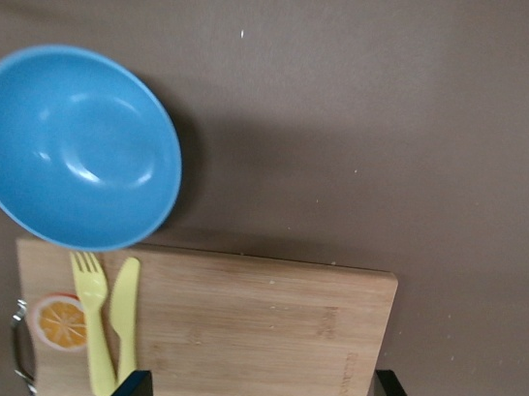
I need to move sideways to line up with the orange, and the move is 19.4 centimetres to the left.
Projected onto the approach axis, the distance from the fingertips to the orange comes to 16.3 centimetres.
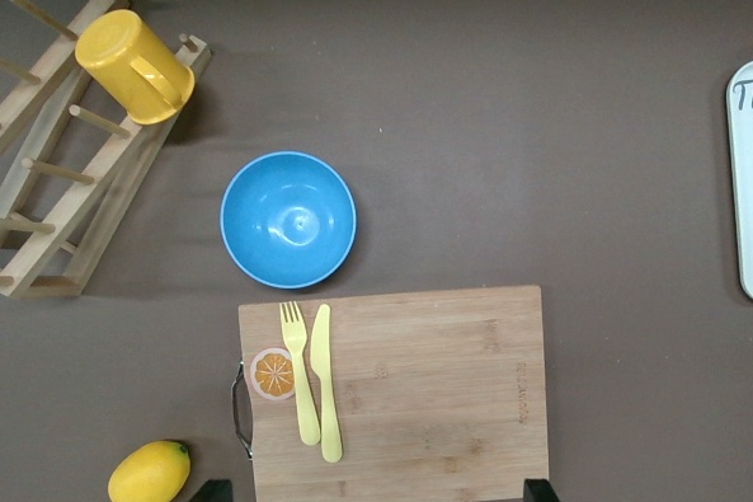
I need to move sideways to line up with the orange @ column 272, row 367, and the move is 14.0 centimetres to the left.
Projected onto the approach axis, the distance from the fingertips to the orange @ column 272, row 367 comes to 36.6 centimetres.
